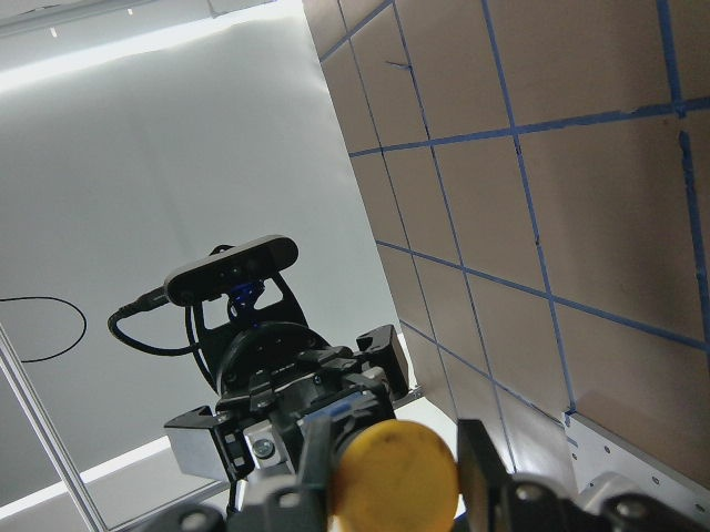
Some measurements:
Prompt: Find the distance between the surface at (385, 26) and the camera. A rough figure will do. Use a full sentence.
Response: Looking through the camera, the surface at (385, 26) is about 90 centimeters away.

Prompt: Estimate depth: the surface at (266, 212). A rough figure will do. Use a full sentence.
Response: The surface at (266, 212) sits 201 centimeters from the camera.

Prompt: Please report the distance between the lens and the surface at (682, 225). A rough figure will do. Use a full sentence.
Response: The range from the camera to the surface at (682, 225) is 48 centimeters.

Prompt: Please report the distance between the lens and the surface at (330, 484). A rough figure will do. Use a full sentence.
Response: The distance from the camera to the surface at (330, 484) is 12 centimeters.

